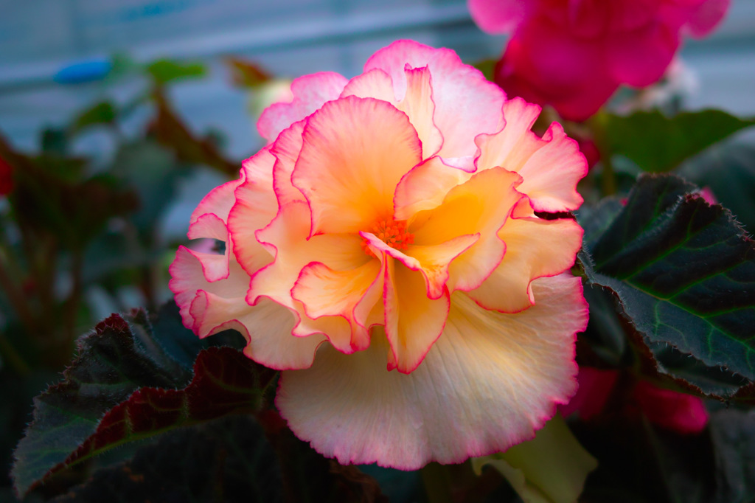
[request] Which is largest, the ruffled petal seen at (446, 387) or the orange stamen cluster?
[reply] The ruffled petal.
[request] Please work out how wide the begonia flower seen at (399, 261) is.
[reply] 11.1 cm.
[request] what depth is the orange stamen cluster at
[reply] 21.5 cm.
